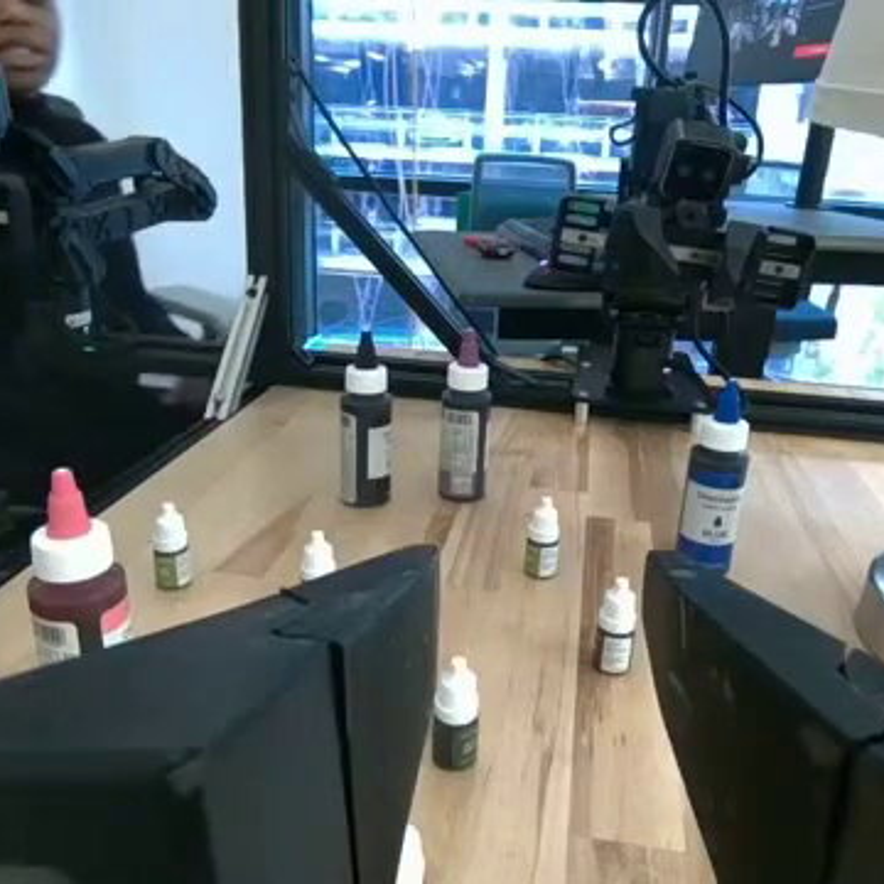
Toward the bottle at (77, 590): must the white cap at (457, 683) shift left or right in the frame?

Left.

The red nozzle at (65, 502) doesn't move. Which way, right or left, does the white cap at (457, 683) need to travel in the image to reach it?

Left.

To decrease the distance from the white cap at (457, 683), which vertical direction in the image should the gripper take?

Down.

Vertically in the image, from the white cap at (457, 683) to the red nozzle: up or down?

Up.

